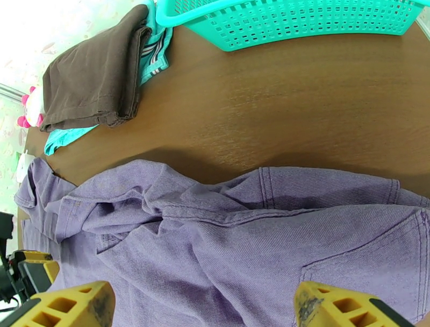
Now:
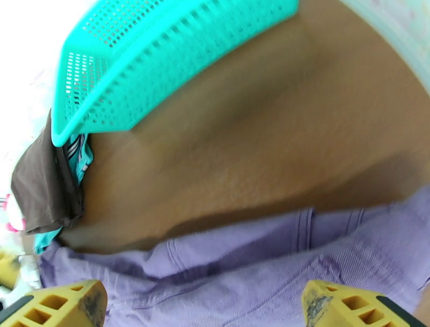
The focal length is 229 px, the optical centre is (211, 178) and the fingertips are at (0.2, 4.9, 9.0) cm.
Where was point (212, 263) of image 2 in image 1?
[309, 198]
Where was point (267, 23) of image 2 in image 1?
[382, 31]
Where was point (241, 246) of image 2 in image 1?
[341, 190]
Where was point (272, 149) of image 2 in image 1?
[369, 121]
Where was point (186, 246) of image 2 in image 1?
[285, 176]
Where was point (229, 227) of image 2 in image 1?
[334, 170]
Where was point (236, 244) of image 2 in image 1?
[337, 187]
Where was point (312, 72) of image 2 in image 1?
[405, 82]
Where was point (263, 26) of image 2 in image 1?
[379, 30]
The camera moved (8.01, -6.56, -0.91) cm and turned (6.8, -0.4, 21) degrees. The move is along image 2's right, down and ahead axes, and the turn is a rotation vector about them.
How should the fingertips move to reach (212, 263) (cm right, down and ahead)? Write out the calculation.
Match in image 1: (309, 198)
Lens distortion: small
Without the rotation = (309, 198) rotated by (-6.8, 0.4, -21) degrees = (317, 188)
Parallax in x = 317 - 212 = 105 px
Pixels from centre = 317 - 211 = 106 px
Depth = (focal length × move right - pixels from centre × move ahead) / parallax = (229 × 8.01 - 106 × (-0.91)) / 105 = (1834.29 - (-96.46)) / 105 = 1930.75 / 105 = 18.4 cm
Right of the camera ≈ 0.1 cm
Down from the camera ≈ 7.2 cm
From the fingertips = (right, down, depth) - fingertips = (0.1, 7.2, 18.4) - (0.2, 4.9, 9.0) = (-0.1, 2.3, 9.4) cm
Is that point where the fingertips would close? no
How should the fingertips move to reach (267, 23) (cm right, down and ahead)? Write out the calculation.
Match in image 1: (382, 31)
Lens distortion: too large to triangulate
Depth ≈ 19.7 cm
Right of the camera ≈ 6.2 cm
Down from the camera ≈ -16.9 cm
From the fingertips = (right, down, depth) - fingertips = (6.2, -16.9, 19.7) - (0.2, 4.9, 9.0) = (6.0, -21.8, 10.7) cm
Is that point where the fingertips would close? no
